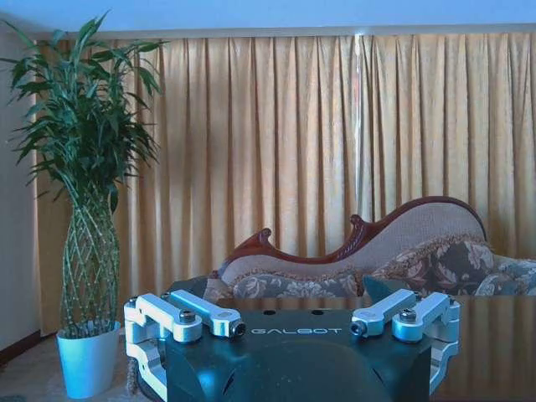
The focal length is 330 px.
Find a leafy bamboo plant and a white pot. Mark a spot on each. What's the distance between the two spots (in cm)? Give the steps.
Leafy bamboo plant: at (90, 141), depth ≈ 181.0 cm
White pot: at (88, 358), depth ≈ 179.9 cm
Gap in the image plane ≈ 118.9 cm
Depth gap = 181.0 − 179.9 = 1.1 cm
Straight-line distance = √(gap in the image plane² + depth gap²) = √(118.9² + 1.1²) = 118.9 cm
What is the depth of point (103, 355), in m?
1.850
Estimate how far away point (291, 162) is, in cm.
256.5
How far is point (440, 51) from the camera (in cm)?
259.5
